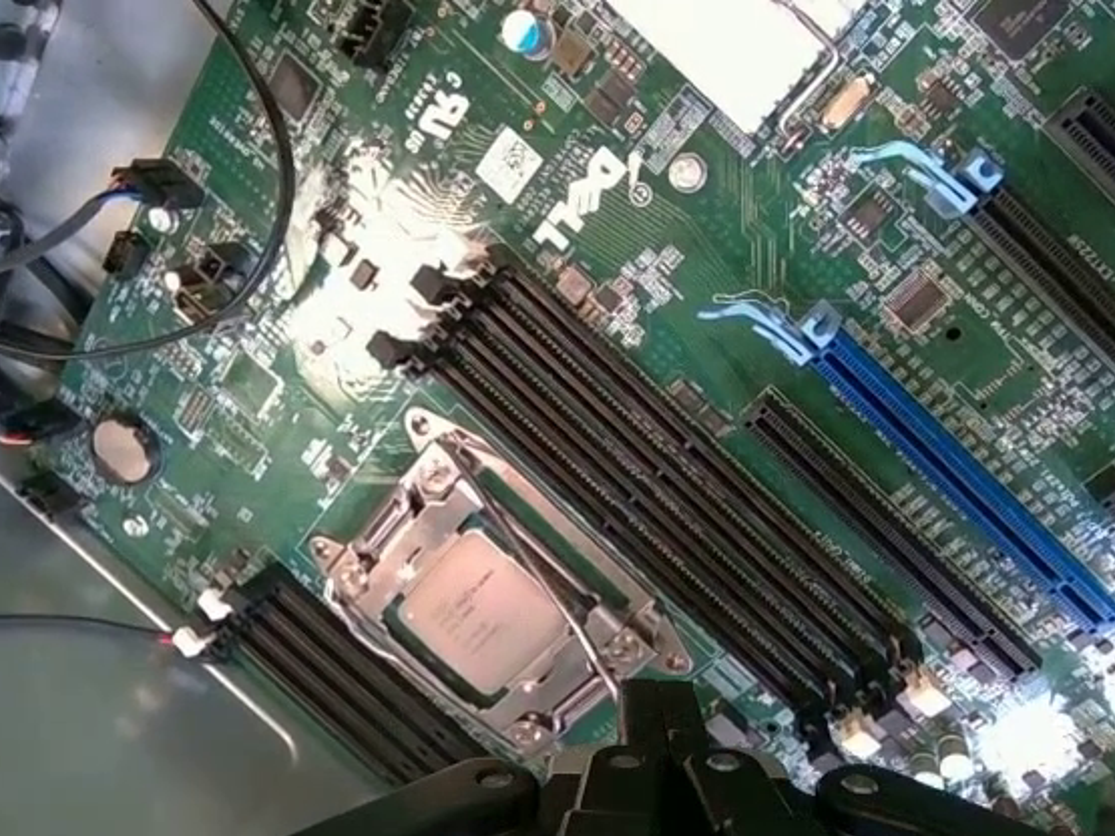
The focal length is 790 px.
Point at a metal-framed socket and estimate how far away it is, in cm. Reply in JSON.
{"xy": [408, 517], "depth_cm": 22.3}
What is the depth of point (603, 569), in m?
0.21
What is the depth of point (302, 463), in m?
0.23
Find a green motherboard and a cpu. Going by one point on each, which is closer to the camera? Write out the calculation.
Green motherboard: pixel (619, 222), depth: about 18.2 cm
Cpu: pixel (481, 609), depth: about 22.3 cm
Comparison: 18.2 < 22.3
Answer: green motherboard
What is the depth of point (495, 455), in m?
0.21
